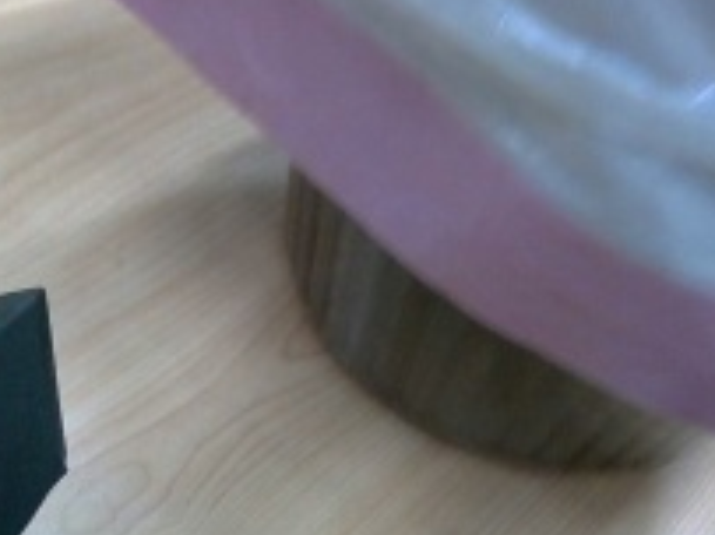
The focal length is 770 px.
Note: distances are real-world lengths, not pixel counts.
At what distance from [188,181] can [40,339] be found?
0.20 m

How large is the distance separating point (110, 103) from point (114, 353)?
11.6cm

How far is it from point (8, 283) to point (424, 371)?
129 millimetres

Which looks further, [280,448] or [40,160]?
[40,160]

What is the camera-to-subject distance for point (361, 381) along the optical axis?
9.15 inches

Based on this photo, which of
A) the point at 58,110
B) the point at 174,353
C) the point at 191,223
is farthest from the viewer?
the point at 58,110

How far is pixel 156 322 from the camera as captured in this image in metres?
0.23

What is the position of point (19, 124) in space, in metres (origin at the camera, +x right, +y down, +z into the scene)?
(-0.122, -0.051, 0.278)

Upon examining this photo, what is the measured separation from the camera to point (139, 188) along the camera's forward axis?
26.8cm

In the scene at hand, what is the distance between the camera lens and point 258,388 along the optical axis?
225 millimetres

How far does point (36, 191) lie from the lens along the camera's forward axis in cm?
25.8

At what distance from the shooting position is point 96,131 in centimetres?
28.3

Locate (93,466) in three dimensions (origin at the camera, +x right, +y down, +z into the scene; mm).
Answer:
(-70, 53, 200)

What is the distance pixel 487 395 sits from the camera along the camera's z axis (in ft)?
0.67

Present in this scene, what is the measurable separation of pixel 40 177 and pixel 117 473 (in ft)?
0.38

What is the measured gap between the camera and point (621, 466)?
22.8cm

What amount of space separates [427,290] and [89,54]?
0.20m

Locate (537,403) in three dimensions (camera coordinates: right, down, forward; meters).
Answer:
(0.048, 0.036, 0.201)

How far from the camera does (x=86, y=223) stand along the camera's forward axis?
0.831 ft

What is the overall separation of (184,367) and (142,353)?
13 millimetres

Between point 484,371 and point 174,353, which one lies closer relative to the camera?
point 484,371

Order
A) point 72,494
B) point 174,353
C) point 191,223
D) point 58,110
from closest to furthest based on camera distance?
point 72,494
point 174,353
point 191,223
point 58,110
